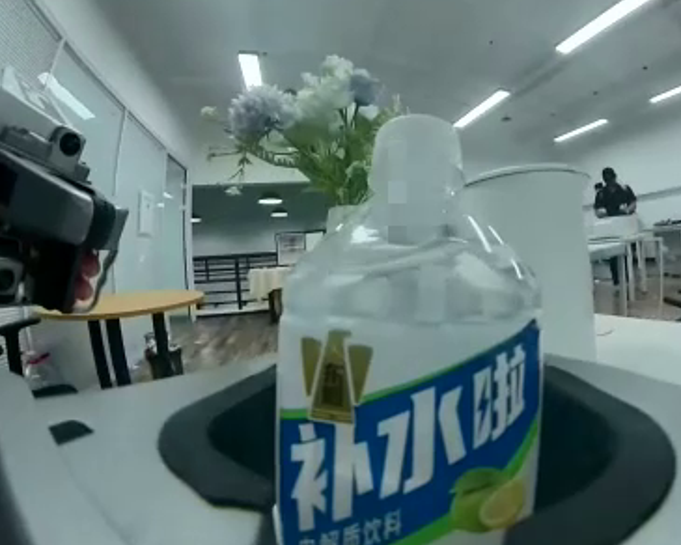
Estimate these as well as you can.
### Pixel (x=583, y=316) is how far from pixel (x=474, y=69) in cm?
496

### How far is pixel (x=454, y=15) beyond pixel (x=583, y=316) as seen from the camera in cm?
216

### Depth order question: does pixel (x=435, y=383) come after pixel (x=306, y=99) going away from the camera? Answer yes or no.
no

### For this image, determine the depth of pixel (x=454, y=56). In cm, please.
319

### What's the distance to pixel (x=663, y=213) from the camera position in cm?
325

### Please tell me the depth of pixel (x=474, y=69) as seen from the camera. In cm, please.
343

